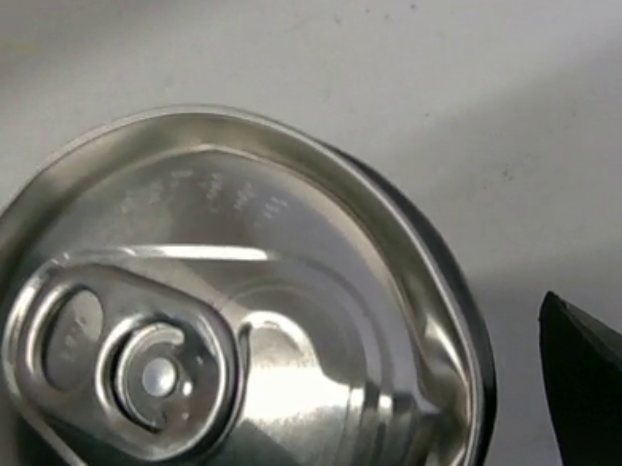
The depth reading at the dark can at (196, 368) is 9 cm.
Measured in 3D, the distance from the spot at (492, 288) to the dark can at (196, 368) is 12 cm.
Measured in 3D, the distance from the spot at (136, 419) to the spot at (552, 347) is 9 cm.
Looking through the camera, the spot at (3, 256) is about 10 cm away.
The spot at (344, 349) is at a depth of 9 cm.
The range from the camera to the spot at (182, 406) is 9 cm.
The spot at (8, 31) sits 26 cm from the camera.
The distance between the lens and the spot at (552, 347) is 13 cm.
